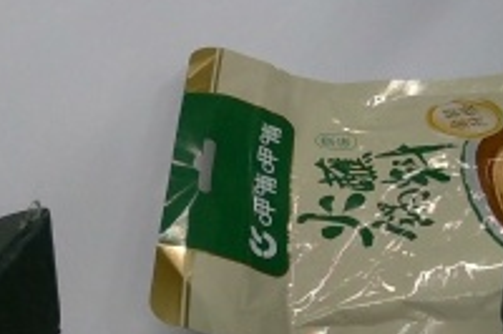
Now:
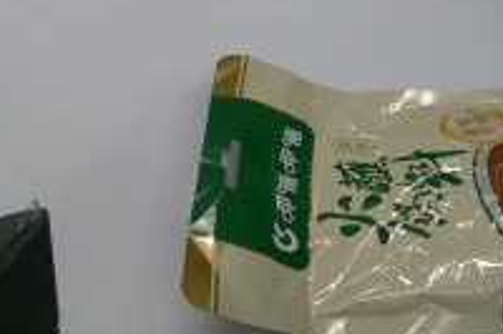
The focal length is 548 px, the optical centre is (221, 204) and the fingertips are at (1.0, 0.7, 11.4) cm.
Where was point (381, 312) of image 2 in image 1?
[364, 321]
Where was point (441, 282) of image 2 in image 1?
[427, 287]
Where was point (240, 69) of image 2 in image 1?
[214, 62]
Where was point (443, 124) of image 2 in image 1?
[430, 116]
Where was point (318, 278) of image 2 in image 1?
[298, 285]
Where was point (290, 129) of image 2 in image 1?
[268, 125]
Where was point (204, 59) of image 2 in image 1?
[179, 52]
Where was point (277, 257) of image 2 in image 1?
[254, 264]
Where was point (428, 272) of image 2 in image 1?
[414, 277]
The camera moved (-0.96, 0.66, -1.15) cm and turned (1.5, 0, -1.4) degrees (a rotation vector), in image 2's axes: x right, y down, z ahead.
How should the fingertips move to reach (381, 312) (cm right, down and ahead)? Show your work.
In image 1: (364, 321)
Lens distortion: small
With the camera's turn undone = (364, 321) rotated by (-1.5, 0, 1.4) degrees = (362, 340)
Disparity in y = 340 − 312 = 28 px
Pixels from centre = 340 − 204 = 136 px
Depth = (focal length × move down − pixels from centre × move ahead) / disparity = (548 × 0.66 − 136 × (-1.15)) / 28 = (361.68 − (-156.4)) / 28 = 518.08 / 28 = 18.5 cm
Right of the camera = (x − centre x) × depth / focal length = (381 − 221) × 18.5 / 548 = 5.4 cm
Down from the camera = (y − centre y) × depth / focal length = (312 − 204) × 18.5 / 548 = 3.6 cm
From the fingertips = (right, down, depth) − fingertips = (5.4, 3.6, 18.5) − (1.0, 0.7, 11.4) = (4.4, 2.9, 7.1) cm
Would closing now pinch that exact spot? no
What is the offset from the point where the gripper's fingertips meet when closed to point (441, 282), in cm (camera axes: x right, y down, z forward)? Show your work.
In image 1: (427, 287)
Lens distortion: small
With the camera's turn undone = (427, 287) rotated by (-1.5, 0, 1.4) degrees = (426, 307)
Disparity in y = 307 − 282 = 25 px
Pixels from centre = 307 − 204 = 103 px
Depth = (focal length × move down − pixels from centre × move ahead) / disparity = (548 × 0.66 − 103 × (-1.15)) / 25 = (361.68 − (-118.45)) / 25 = 480.13 / 25 = 19.2 cm
Right of the camera = (x − centre x) × depth / focal length = (441 − 221) × 19.2 / 548 = 7.7 cm
Down from the camera = (y − centre y) × depth / focal length = (282 − 204) × 19.2 / 548 = 2.7 cm
From the fingertips = (right, down, depth) − fingertips = (7.7, 2.7, 19.2) − (1.0, 0.7, 11.4) = (6.7, 2.0, 7.8) cm
Would closing now pinch that exact spot? no
